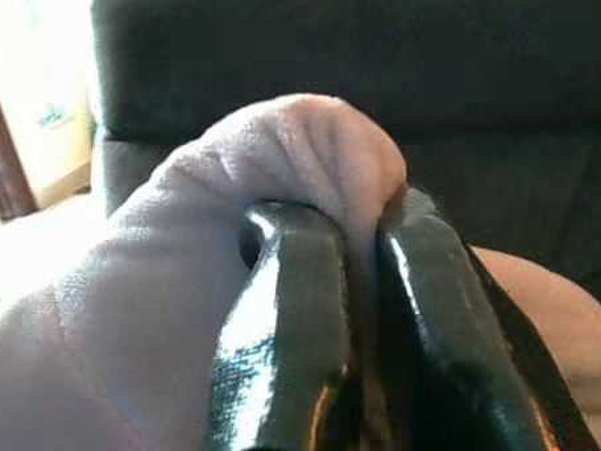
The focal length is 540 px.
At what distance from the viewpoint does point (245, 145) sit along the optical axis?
3.78 inches

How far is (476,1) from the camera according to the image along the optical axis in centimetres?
46.5

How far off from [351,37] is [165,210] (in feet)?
1.46

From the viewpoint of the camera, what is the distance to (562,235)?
49.4 centimetres

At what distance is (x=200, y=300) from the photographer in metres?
0.10

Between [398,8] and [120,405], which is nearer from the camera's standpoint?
[120,405]

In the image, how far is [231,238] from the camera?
101 millimetres

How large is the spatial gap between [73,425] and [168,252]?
3.4 cm

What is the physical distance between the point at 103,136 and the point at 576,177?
545 mm

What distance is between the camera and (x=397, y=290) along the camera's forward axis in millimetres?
69

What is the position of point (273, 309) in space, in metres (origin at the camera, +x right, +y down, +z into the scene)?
(-0.003, 0.010, 0.062)

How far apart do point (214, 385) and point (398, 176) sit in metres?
0.05

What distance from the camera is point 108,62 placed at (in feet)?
2.05

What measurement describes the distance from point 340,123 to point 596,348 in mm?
62

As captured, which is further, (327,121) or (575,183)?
(575,183)

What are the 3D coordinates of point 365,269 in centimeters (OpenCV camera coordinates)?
(1.0, 0.6, 7.9)

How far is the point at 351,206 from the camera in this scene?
0.274ft

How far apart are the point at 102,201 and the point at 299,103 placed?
0.63 meters

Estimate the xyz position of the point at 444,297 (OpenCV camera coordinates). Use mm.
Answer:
(17, 8, 62)

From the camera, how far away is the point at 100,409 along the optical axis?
9.4 cm
